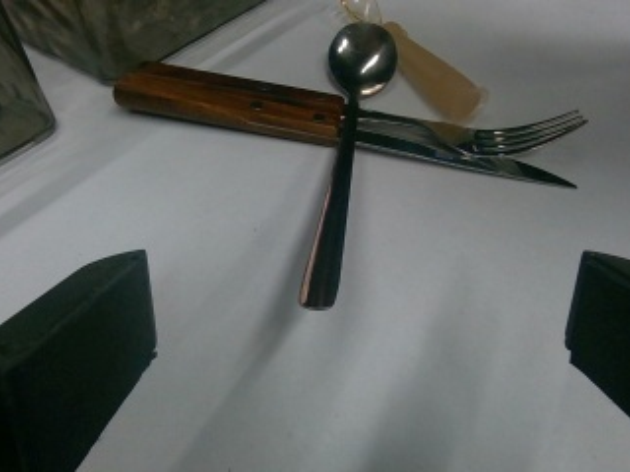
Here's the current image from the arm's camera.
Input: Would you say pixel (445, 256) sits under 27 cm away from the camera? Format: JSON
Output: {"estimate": true}
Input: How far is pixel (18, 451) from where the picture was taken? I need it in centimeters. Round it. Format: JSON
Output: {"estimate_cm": 5}
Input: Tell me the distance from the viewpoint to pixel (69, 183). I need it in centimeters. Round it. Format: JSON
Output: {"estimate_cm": 17}
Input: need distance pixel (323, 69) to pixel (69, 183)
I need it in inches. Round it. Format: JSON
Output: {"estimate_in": 5}
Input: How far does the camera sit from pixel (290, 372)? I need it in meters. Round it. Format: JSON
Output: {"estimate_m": 0.13}
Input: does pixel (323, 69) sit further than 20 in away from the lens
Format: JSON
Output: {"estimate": false}
